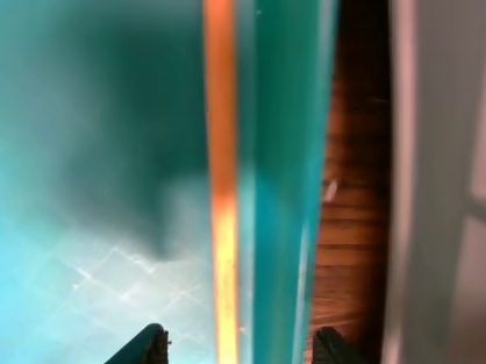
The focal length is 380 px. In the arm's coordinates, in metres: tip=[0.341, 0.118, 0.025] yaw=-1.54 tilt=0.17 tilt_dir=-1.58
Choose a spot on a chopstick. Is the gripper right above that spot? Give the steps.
Chopstick: at (222, 209)
Where the gripper would land: (223, 280)
Gap right in the picture ≈ 0.000 m
Gap up in the picture ≈ 0.025 m
Picture right, in the arm's axes = (cos(yaw), sin(yaw)) = (cos(-1.54), sin(-1.54)) = (0.031, -1.000)
Picture up, in the arm's axes = (-sin(yaw), cos(yaw)) = (1.000, 0.031)
Move = gap right × picture right + gap up × picture up = 0.000 × (0.031, -1.000) + 0.025 × (1.000, 0.031) = (0.025, 0.001) m
Goal = tip + move = (0.341, 0.118) + (0.025, 0.001) = (0.366, 0.119) m
Distance to move = √(0.025² + 0.001²) = 0.025 m
Lined up (within 0.02 m)? 0.025 ≥ 0.02, so no
